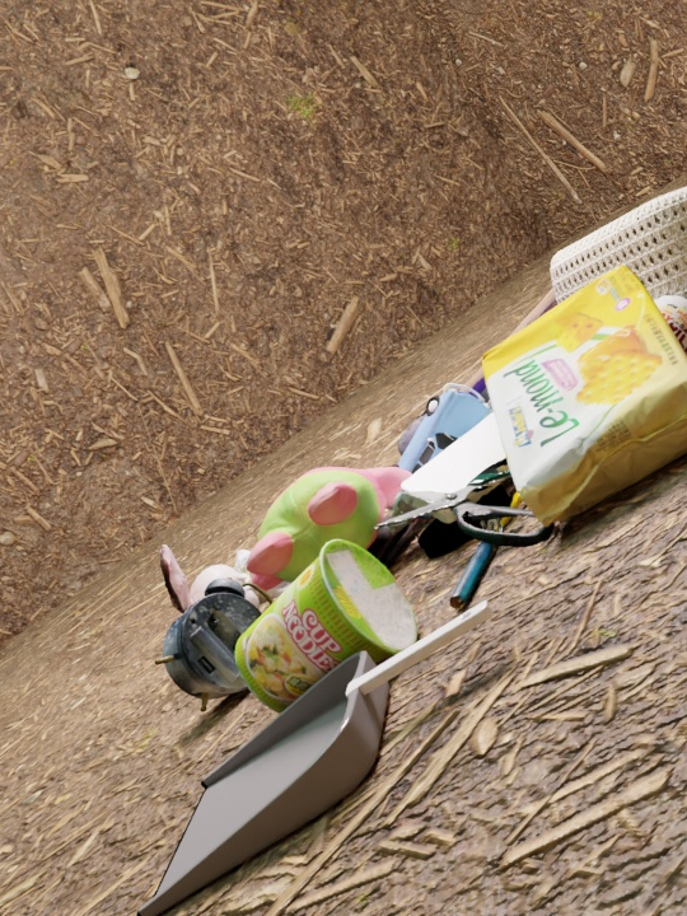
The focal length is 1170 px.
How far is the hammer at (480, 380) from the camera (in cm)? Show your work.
Opposite edges: (400, 453), (559, 301)
Actual span across the view ≈ 25.9 cm
Span in the image = sqrt((559 - 400)^2 + (453 - 301)^2) = 220 px
Distance = focal length * actual span / span in the image = 1170 * 25.9 / 220 = 137.7 cm
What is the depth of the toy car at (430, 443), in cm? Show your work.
Opposite edges: (473, 387), (394, 513)
Actual span across the view ≈ 15.3 cm
Span in the image = sqrt((473 - 394)^2 + (513 - 387)^2) = 149 px
Distance = focal length * actual span / span in the image = 1170 * 15.3 / 149 = 120.1 cm
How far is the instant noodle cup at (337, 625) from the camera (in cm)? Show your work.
Opposite edges: (239, 671), (395, 579)
Actual span across the view ≈ 13.2 cm
Span in the image = sqrt((395 - 239)^2 + (671 - 579)^2) = 181 px
Distance = focal length * actual span / span in the image = 1170 * 13.2 / 181 = 85.3 cm
